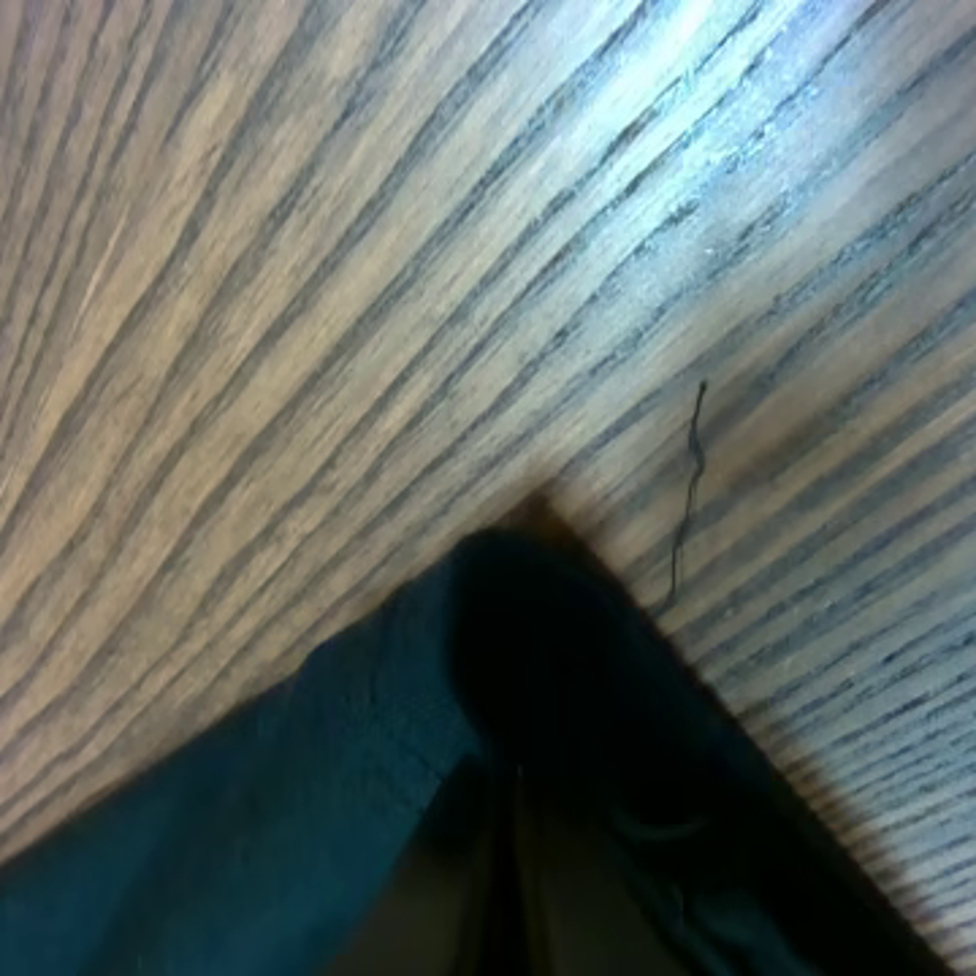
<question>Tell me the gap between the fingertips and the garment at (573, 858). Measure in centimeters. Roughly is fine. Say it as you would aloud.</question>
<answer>three centimetres</answer>
